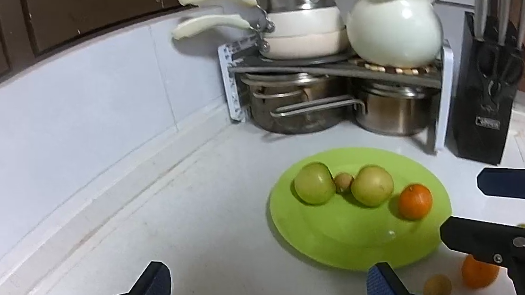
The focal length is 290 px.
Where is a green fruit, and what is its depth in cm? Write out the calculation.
Pixel: (315, 185)
Edge pixels: (304, 166), (323, 203)
Size in pixels = √((323 − 304)² + (203 − 166)²) = 42 px
Actual size ≈ 4.9 cm
Distance = focal length × actual size / size in pixels = 290 × 4.9 / 42 = 33.8 cm
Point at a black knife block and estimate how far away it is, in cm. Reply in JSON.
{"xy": [483, 102], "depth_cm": 33.7}
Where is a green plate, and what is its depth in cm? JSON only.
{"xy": [346, 234], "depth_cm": 30.6}
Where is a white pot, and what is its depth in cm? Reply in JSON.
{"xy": [393, 26], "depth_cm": 32.6}
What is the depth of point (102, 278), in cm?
29.9
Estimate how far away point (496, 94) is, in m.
0.313
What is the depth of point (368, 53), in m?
0.379
